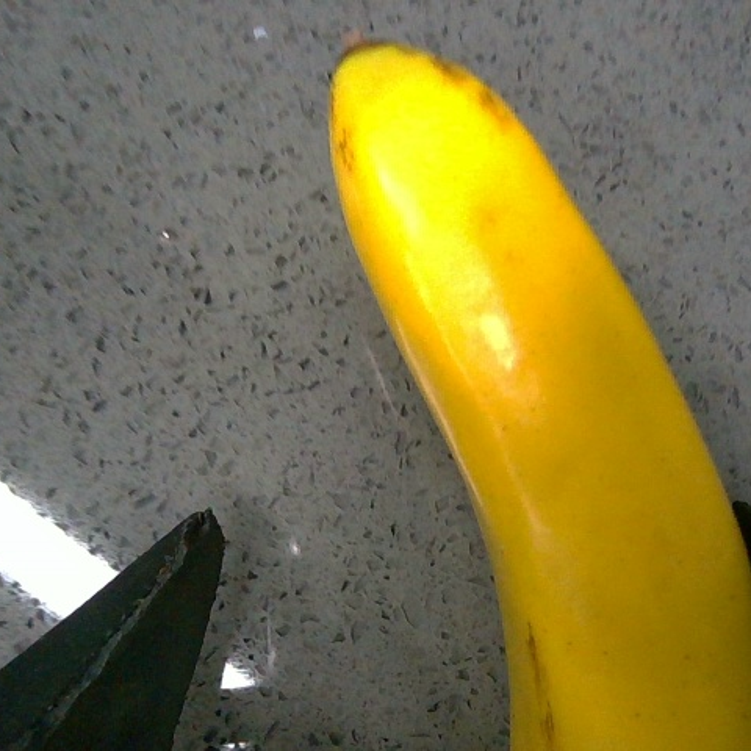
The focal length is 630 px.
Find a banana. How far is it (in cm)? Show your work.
Pixel: (529, 407)
Edges: (446, 438), (669, 367)
Size in pixels = sqrt((669 - 446)**2 + (438 - 367)**2) = 234 px
Actual size ~ 3.5 cm
Depth = focal length * actual size / size in pixels = 630 * 3.5 / 234 = 9.4 cm
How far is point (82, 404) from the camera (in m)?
0.12
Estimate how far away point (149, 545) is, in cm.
11.4
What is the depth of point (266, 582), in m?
0.12
